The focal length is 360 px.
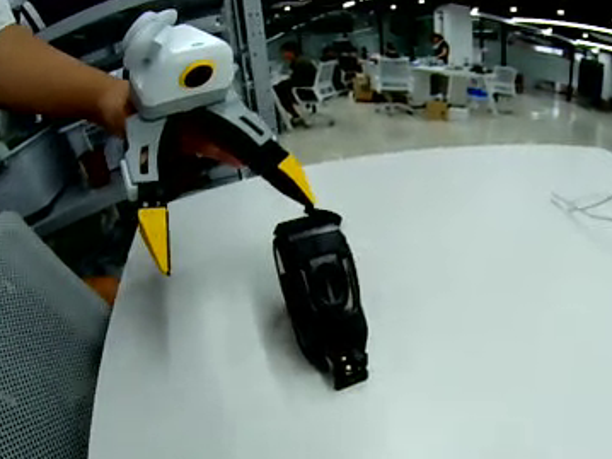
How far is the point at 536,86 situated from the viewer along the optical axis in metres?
4.685

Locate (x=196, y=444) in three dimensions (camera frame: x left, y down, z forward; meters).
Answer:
(0.071, 0.129, 0.188)

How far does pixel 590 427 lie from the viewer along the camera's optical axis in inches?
5.64

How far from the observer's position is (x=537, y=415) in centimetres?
16.2

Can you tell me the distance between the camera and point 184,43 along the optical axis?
0.766ft

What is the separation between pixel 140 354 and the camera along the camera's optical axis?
0.913 feet

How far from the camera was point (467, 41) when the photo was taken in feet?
15.763

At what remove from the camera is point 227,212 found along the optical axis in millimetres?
523

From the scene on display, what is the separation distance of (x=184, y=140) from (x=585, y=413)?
0.375 m

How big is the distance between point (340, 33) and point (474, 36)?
2114 millimetres

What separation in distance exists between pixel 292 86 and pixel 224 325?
4.633 metres

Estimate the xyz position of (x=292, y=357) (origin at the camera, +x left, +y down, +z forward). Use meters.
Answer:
(0.011, 0.092, 0.250)

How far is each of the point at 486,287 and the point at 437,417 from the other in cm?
13.8

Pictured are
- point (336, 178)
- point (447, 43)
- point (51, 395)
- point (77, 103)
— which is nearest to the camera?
point (51, 395)

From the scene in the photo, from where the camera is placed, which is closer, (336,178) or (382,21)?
(336,178)

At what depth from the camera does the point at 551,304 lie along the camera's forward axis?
0.788ft

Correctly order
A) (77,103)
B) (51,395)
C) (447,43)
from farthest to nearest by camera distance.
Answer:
(447,43)
(77,103)
(51,395)

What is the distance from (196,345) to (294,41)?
230.18 inches

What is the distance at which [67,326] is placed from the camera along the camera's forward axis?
29.2 cm

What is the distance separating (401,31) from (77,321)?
6.168 m

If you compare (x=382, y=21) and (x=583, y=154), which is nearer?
(x=583, y=154)

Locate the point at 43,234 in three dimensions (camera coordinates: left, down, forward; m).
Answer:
(1.016, -0.043, 1.140)

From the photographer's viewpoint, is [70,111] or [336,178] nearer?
[70,111]
